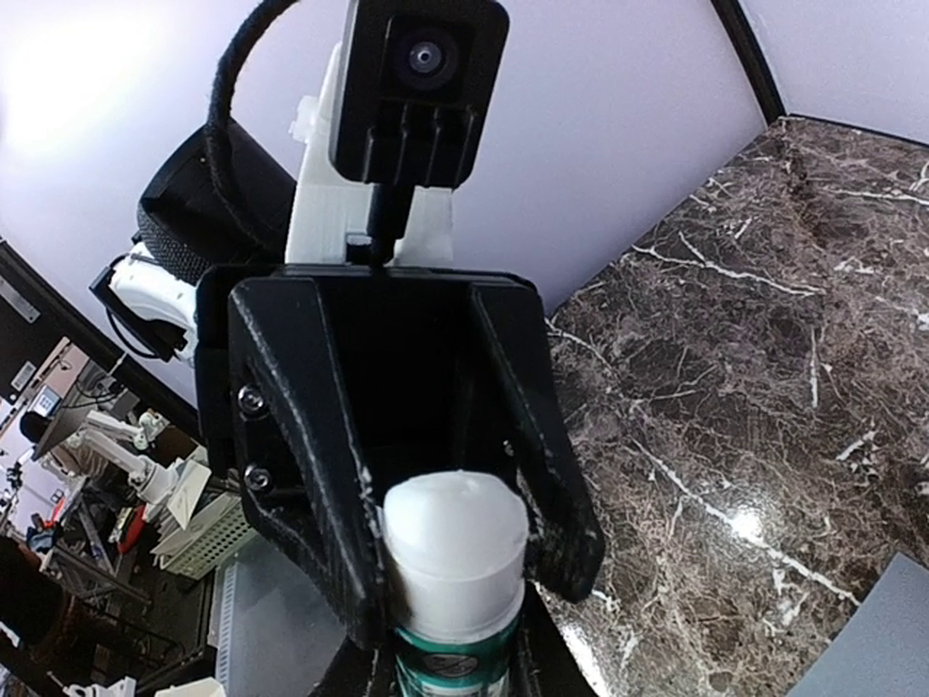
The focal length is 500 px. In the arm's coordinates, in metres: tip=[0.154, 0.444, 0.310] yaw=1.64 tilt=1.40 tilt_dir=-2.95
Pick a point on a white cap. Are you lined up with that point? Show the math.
White cap: at (456, 526)
Going straight down, the gripper lands at: (452, 602)
Error right in the image ≈ 0.025 m
Error up in the image ≈ -0.007 m, ignoring height (the point only appears above the landing spot because of the viewpoint)
Image right, in the arm's axes = (cos(yaw), sin(yaw)) = (cos(1.64), sin(1.64)) = (-0.069, 0.998)
Image up, in the arm's axes = (-sin(yaw), cos(yaw)) = (-0.998, -0.069)
Move = error right × image right + error up × image up = 0.025 × (-0.069, 0.998) + (-0.007) × (-0.998, -0.069) = (0.005, 0.025) m
Target = tip + move = (0.154, 0.444) + (0.005, 0.025) = (0.159, 0.469) m
Length of the move = √(0.005² + 0.025²) = 0.025 m
Lined up (within 0.02 m)? 0.025 ≥ 0.02, so no
